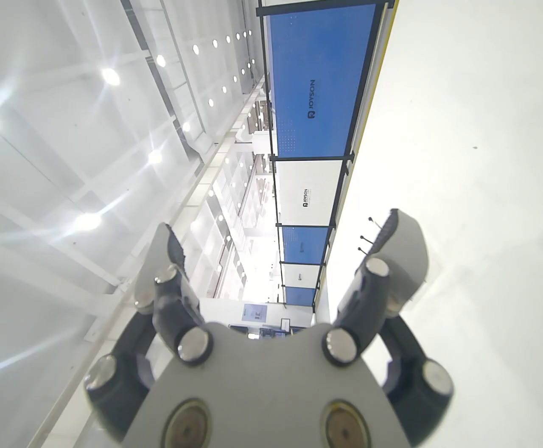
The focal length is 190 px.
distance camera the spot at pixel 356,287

7.3 centimetres.

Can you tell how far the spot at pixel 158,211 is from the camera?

380.8 centimetres.

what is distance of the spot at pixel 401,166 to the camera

28.6 centimetres.

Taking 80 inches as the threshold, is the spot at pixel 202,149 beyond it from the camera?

Yep.

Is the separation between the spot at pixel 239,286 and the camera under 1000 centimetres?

Yep.

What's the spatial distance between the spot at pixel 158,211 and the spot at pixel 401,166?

445.1 centimetres.

